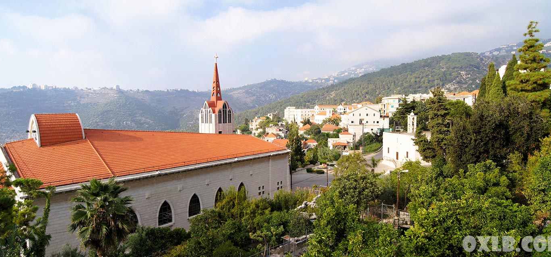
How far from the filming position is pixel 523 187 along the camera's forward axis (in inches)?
785

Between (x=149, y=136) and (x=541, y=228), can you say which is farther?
(x=149, y=136)

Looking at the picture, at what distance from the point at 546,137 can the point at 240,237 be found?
2325cm

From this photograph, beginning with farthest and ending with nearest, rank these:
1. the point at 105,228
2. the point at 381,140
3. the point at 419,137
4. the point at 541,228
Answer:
1. the point at 381,140
2. the point at 419,137
3. the point at 541,228
4. the point at 105,228

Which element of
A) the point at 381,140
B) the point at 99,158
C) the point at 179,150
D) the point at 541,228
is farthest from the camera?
the point at 381,140

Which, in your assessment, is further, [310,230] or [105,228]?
[310,230]

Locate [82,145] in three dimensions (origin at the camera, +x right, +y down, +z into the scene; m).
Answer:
(-11.32, 1.01, 18.25)

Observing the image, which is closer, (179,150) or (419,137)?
(179,150)

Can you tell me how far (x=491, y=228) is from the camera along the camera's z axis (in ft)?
35.4

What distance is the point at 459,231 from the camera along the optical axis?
10.2 m

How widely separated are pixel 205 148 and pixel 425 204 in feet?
50.0

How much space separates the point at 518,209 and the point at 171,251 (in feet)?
50.0

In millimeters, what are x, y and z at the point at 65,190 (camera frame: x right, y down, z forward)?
(-10111, 2986, 14983)

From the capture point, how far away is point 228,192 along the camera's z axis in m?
20.9

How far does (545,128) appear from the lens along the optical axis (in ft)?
78.4

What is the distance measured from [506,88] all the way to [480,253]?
3353 centimetres

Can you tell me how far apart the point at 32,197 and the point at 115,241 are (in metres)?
5.24

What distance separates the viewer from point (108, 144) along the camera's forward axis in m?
19.4

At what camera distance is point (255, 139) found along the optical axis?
2872 centimetres

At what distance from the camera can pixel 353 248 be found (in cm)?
1114

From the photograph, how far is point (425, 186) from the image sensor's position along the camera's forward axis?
56.4 ft

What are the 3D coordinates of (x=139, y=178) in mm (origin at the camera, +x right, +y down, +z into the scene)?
(-7754, 2865, 17648)

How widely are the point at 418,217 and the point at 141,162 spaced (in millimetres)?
15516
